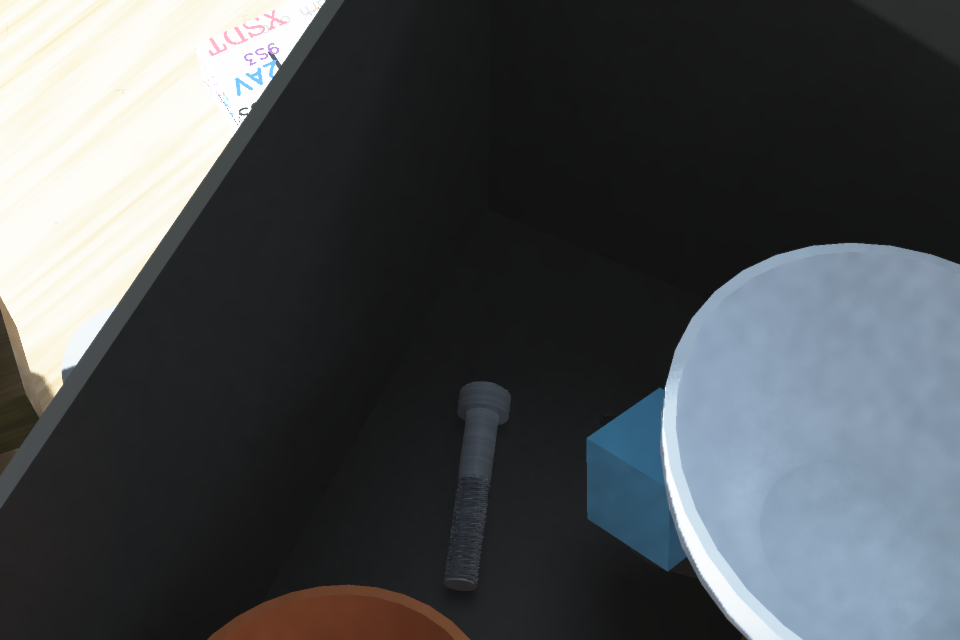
Guess how far point (x=945, y=158) is from the lens. (in mm) Tell me briefly.
Close to 474 millimetres.
Who's farther from the camera here, point (x=511, y=276) or point (x=363, y=226)? Tell me briefly.
Point (x=511, y=276) is further.
Of point (x=738, y=312) and point (x=337, y=390), which sits deeper in the scene? Tell me briefly.
That would be point (x=337, y=390).
Distance, point (x=898, y=199) to the bolt at (x=474, y=479), in mm? Tell me briefly.
Straight line: 171 millimetres.
What is the depth value of the bolt at (x=474, y=479), in mm? Tell me briefly.
Maybe 551 millimetres.
Tell me: point (x=898, y=199) or point (x=20, y=315), which is nearer the camera? Tell me briefly.
Point (x=898, y=199).
Quick check: how far is point (x=511, y=276) from point (x=738, y=312), in mm? Tell me briefly.
204 millimetres
Work out how far point (x=363, y=226) is from point (x=20, y=315). (in mm) Tell me briefly.
Roughly 186 millimetres.
